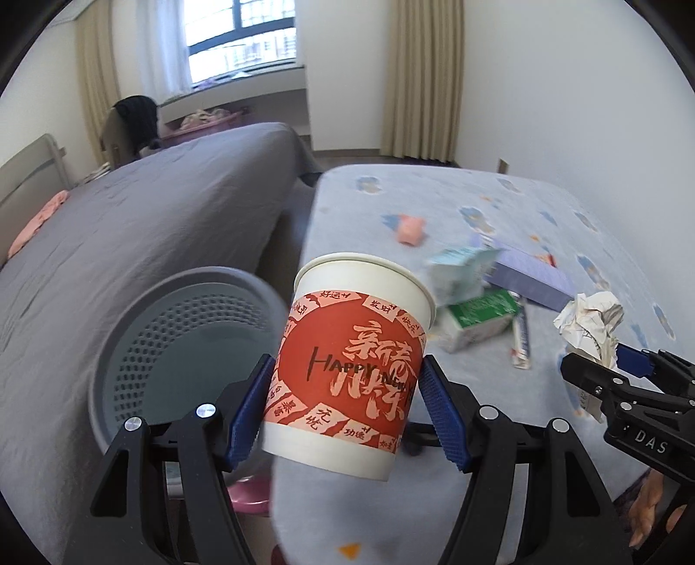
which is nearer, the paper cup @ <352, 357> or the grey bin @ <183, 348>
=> The paper cup
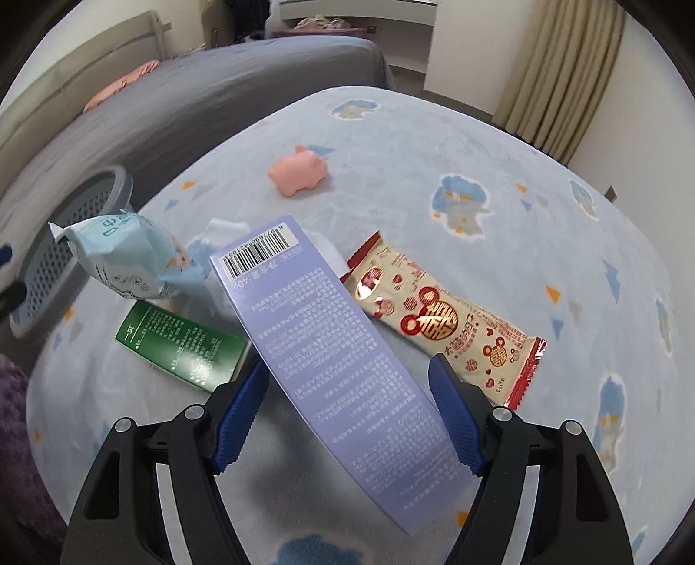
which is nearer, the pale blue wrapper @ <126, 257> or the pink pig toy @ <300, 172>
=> The pale blue wrapper
